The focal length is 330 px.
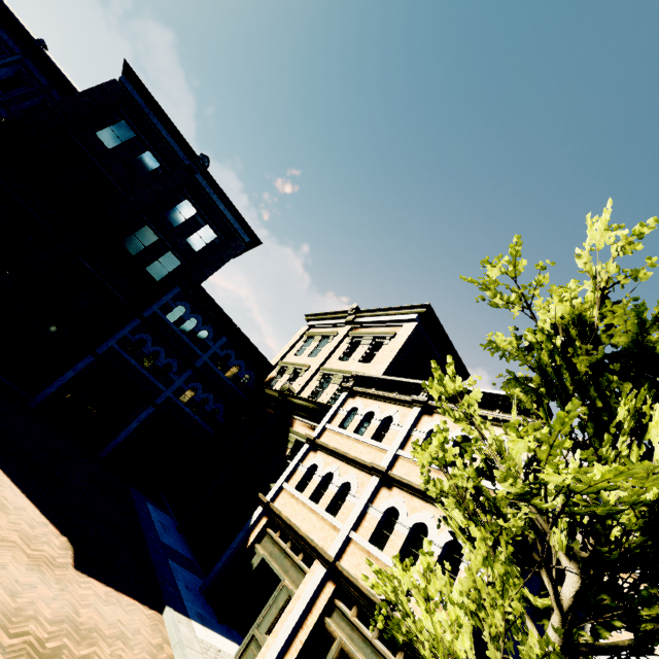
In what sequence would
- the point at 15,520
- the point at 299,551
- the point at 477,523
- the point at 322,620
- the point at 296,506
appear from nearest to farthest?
the point at 477,523 → the point at 15,520 → the point at 322,620 → the point at 299,551 → the point at 296,506

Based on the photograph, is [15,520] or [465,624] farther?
[15,520]

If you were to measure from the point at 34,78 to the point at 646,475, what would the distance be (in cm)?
3041

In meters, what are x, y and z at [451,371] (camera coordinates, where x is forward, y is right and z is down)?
(6.59, 2.44, 0.83)

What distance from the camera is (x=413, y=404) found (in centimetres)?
1183

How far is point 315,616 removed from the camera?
8430mm

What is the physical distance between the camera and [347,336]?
2050cm

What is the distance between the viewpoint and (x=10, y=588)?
5668 millimetres

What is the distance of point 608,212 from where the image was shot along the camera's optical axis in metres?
4.64

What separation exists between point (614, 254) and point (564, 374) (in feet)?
6.30

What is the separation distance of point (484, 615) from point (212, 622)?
30.1ft

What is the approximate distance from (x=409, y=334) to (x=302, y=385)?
6.72 meters

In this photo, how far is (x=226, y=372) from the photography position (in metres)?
20.9

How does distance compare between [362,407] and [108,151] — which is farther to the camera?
[108,151]

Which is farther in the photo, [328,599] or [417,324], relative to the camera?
[417,324]

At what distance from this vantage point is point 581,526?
409 centimetres

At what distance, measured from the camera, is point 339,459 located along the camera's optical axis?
12141 millimetres

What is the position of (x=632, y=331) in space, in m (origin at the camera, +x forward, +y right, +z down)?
(4.59, 4.23, 0.02)

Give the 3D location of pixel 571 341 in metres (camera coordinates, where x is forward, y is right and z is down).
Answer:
(5.14, 3.79, 0.18)

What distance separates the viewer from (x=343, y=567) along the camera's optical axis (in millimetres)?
8750

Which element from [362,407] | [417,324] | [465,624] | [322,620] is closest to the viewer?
[465,624]

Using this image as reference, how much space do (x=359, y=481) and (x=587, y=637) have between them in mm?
6766

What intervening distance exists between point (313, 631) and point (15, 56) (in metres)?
30.7
